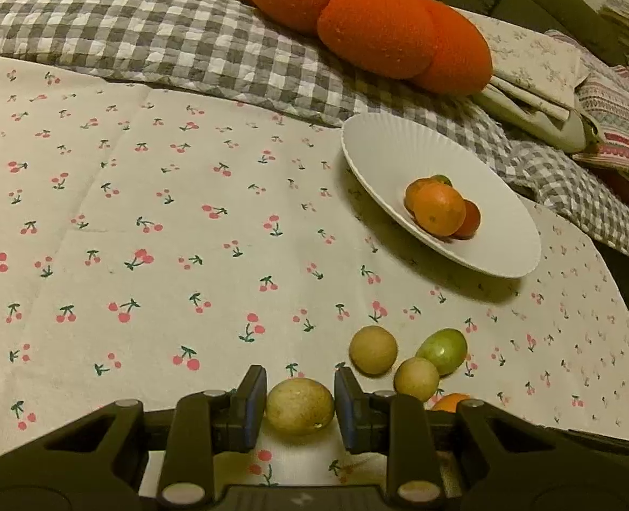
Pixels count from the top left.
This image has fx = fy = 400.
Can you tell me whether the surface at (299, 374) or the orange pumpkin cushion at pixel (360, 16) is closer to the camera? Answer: The surface at (299, 374).
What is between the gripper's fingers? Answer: A round, yellowish-tan object that looks like a fruit is between the fingers.
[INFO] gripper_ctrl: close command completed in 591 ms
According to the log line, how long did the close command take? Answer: 591 ms
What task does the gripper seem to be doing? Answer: Picking up and sorting small fruits
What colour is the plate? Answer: The plate is white.
